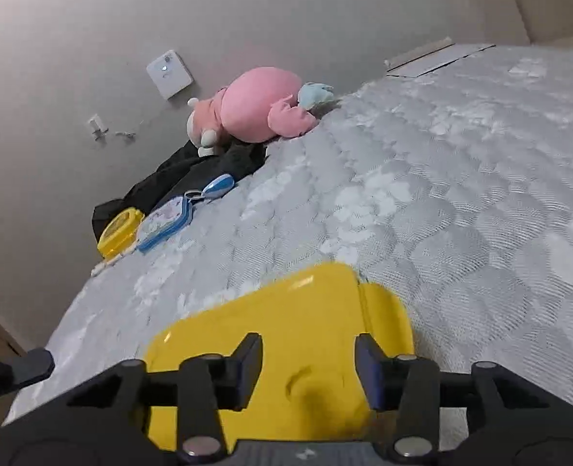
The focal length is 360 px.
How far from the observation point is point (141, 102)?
1.202m

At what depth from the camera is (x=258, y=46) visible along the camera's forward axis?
3.567ft

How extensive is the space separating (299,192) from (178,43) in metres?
1.025

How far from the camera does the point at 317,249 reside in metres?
0.316

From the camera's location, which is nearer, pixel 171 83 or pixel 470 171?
pixel 470 171

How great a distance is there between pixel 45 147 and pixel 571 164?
1.640m

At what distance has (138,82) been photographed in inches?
46.11

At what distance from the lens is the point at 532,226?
0.212 metres

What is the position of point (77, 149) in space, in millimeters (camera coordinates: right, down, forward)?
(-849, -350, 1264)

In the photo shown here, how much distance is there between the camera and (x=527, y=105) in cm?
31.5

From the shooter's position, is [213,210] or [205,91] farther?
[205,91]

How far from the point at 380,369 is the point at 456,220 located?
0.199 metres

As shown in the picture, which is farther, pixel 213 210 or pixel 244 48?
pixel 244 48

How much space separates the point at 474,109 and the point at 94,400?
435 millimetres

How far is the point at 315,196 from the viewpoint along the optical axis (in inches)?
15.26

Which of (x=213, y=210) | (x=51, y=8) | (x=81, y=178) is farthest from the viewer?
(x=81, y=178)

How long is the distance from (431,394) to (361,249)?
218 millimetres

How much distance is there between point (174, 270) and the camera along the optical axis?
428 millimetres

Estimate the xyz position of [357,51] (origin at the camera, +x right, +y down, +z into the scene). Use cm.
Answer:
(22.8, -60.6, 107.6)

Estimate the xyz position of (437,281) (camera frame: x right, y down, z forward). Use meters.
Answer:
(0.101, 0.031, 0.225)

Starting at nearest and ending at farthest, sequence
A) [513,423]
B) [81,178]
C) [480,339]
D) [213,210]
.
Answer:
[513,423] < [480,339] < [213,210] < [81,178]

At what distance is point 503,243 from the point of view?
0.217 metres

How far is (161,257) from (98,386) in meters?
0.419
